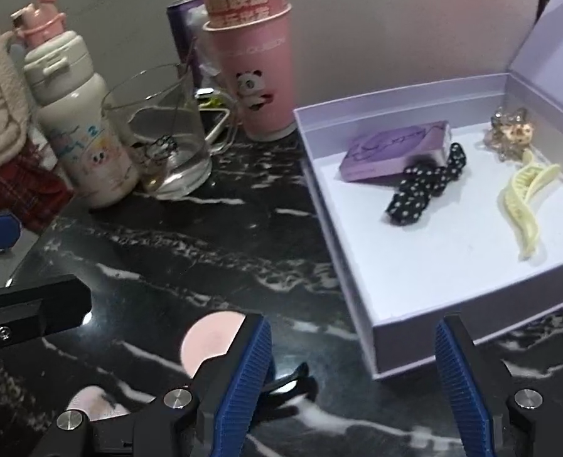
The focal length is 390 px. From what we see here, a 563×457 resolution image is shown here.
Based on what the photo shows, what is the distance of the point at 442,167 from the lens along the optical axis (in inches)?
10.86

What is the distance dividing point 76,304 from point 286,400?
132mm

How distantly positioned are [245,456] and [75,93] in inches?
12.70

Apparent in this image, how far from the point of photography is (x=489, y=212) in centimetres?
26.4

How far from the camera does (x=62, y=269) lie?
336 millimetres

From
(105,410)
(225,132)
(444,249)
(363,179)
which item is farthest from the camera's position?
(225,132)

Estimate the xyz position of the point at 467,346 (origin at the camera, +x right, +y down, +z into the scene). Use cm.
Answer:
(4.9, 3.3, 9.3)

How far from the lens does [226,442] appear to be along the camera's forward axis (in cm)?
7.6

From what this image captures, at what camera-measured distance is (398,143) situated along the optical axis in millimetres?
298

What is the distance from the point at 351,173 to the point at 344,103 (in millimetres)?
66

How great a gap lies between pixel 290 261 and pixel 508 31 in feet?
0.97

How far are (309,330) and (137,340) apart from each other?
0.13 metres

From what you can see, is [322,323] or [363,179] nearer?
[322,323]

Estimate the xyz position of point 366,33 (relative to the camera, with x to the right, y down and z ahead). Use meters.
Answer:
(0.077, -0.192, 0.339)

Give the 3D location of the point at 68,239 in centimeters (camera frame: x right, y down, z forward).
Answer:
(-22.8, 1.2, 36.7)

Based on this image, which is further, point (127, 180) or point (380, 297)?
point (127, 180)

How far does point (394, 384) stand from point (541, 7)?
1.258 ft

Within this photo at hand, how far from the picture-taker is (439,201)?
0.931 ft

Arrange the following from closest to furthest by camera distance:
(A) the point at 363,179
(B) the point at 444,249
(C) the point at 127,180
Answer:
(B) the point at 444,249, (A) the point at 363,179, (C) the point at 127,180

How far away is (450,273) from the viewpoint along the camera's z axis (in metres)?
0.24

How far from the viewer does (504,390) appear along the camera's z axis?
0.07 m

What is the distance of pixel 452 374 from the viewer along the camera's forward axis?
93mm

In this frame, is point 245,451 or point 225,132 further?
point 225,132
